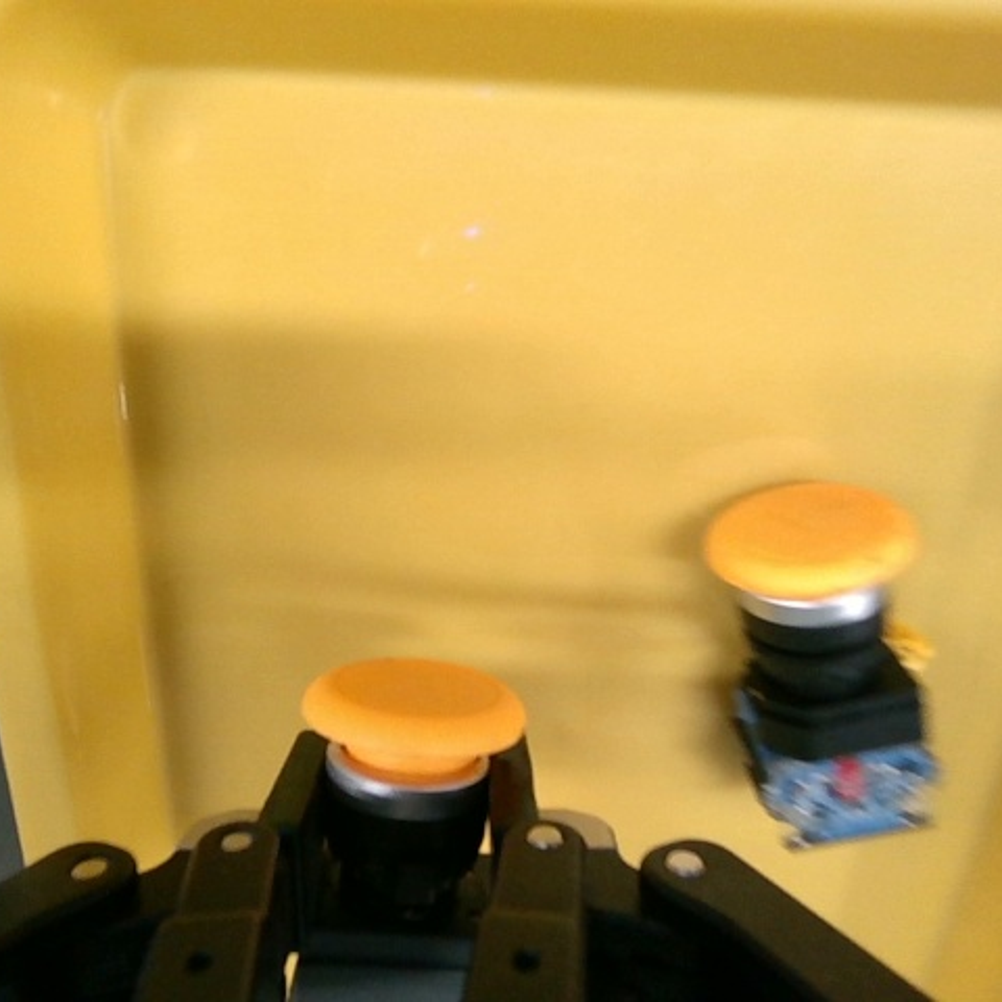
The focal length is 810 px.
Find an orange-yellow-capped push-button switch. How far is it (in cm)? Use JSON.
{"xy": [414, 721], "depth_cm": 13.4}
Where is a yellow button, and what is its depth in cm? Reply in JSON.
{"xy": [800, 541], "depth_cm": 16.2}
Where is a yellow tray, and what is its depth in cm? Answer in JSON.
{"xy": [364, 328], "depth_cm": 17.3}
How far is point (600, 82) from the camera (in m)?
0.151
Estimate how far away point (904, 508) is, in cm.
18.2
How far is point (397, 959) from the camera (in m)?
0.124
